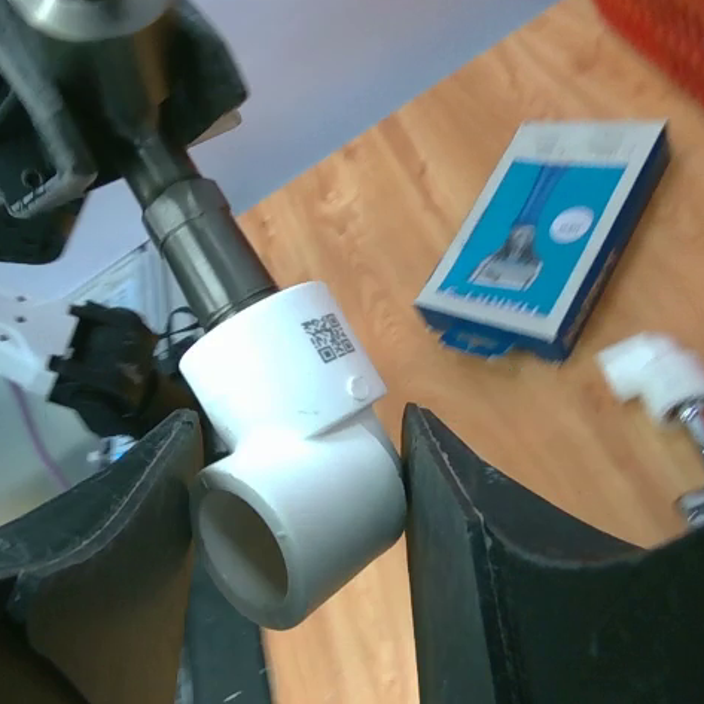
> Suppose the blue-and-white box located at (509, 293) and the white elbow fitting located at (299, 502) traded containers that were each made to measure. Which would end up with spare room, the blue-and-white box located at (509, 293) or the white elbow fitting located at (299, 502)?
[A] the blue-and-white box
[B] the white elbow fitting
B
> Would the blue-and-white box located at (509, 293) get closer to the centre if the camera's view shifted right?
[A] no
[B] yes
B
